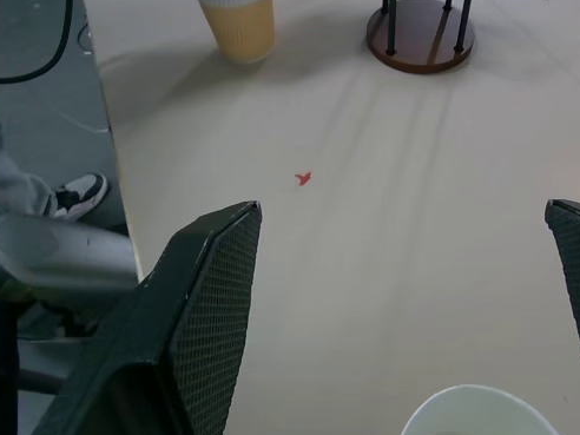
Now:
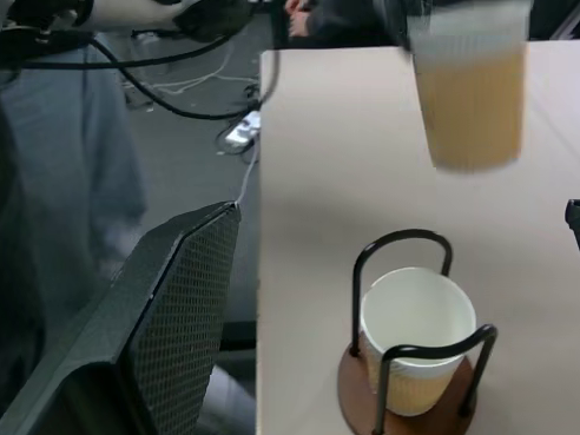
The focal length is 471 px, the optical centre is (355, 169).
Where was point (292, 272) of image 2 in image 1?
[137, 111]
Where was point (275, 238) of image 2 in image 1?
[112, 86]
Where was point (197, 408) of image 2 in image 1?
on the gripper
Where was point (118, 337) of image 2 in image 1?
on the gripper
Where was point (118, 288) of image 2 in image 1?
on the gripper
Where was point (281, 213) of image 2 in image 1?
[114, 61]
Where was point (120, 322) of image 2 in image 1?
on the gripper
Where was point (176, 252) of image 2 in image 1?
on the gripper
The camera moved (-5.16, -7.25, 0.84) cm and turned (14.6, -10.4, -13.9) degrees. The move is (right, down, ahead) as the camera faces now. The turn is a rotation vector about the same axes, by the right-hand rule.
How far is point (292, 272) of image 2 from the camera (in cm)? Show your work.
Match in image 1: (137, 111)
Lens distortion: small
Corrected for the turn = (137, 111) rotated by (-14.6, 10.4, 13.9) degrees = (240, 193)
Parallax in y = 193 − 272 = -79 px
Pixels from centre = 193 − 169 = 24 px
Depth = (focal length × move down − pixels from centre × move ahead) ÷ parallax = (471 × (-7.25) − 24 × 0.84) ÷ (-79) = (-3414.75 − 20.16) ÷ (-79) = -3434.91 ÷ (-79) = 43.5 cm
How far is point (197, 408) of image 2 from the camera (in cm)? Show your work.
Match in image 1: it moves with the camera, so can't triangulate
Depth by eye ≈ 7.5 cm
